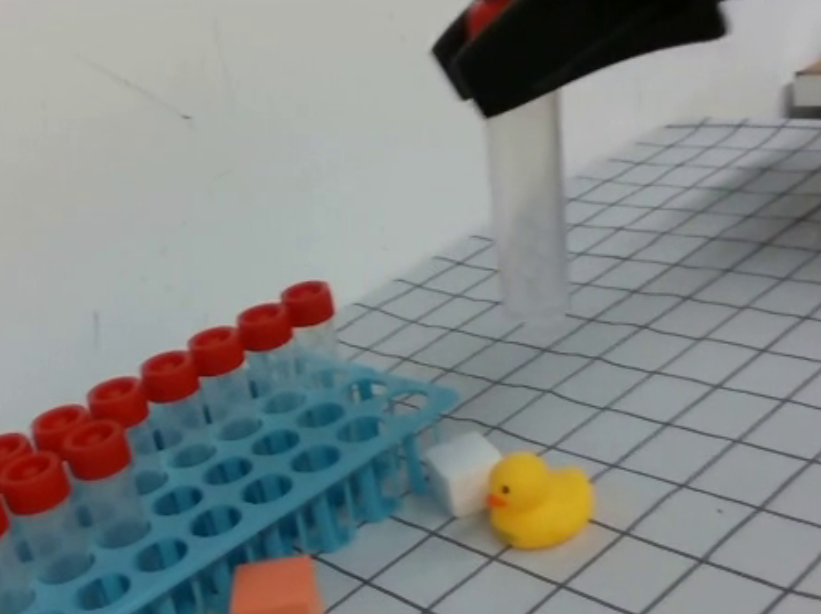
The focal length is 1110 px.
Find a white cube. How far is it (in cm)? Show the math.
Position in the image: (461, 461)
Endpoints: (455, 437), (479, 510)
Apparent span = √((479 − 455)² + (510 − 437)²) = 77 px
Physical span ≈ 4.1 cm
Distance = focal length × physical span ÷ apparent span = 1110 × 4.1 ÷ 77 = 59.1 cm
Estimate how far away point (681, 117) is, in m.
1.118
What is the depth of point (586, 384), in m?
0.664
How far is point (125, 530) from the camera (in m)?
0.517
